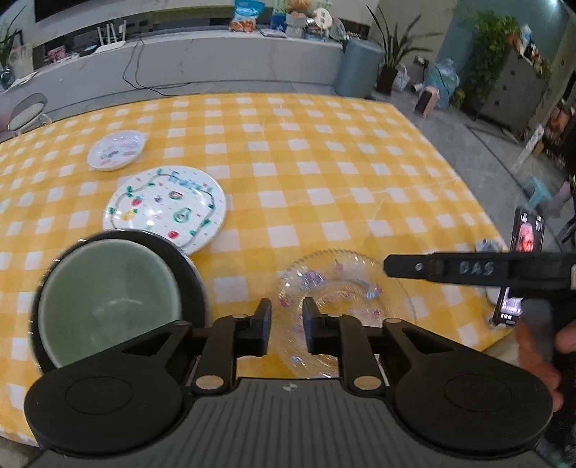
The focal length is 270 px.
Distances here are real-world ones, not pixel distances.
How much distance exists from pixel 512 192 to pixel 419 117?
2.740 ft

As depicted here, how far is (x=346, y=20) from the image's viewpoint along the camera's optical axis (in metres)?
1.370

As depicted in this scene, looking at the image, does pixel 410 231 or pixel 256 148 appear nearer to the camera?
pixel 410 231

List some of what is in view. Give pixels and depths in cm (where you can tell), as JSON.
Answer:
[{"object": "small white plate", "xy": [117, 149], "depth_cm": 32.6}, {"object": "stand", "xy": [489, 246]}, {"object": "low grey counter", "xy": [180, 61], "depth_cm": 119.1}, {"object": "white fruit-print plate", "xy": [166, 211], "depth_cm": 27.4}, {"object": "yellow checked cloth", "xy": [324, 162], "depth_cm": 37.9}, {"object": "clear glass plate", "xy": [346, 288]}]

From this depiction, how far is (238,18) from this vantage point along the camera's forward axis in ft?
3.961

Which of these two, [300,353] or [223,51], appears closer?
[300,353]

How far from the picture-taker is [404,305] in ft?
0.859

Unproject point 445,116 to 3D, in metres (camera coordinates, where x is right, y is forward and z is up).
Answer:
(1.275, 1.759, 1.015)

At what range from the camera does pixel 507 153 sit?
175.6 cm

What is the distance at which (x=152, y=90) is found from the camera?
1236 mm

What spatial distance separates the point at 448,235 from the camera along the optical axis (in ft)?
1.116

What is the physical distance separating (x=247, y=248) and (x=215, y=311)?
0.245 ft

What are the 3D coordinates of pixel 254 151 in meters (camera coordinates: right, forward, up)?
(-0.050, 0.368, 0.127)

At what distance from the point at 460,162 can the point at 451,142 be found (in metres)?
0.226

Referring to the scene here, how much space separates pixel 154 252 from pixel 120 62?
1613 millimetres

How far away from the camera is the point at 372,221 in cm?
32.6

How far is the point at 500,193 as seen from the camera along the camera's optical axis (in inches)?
49.68

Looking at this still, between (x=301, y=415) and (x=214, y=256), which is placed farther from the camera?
(x=214, y=256)
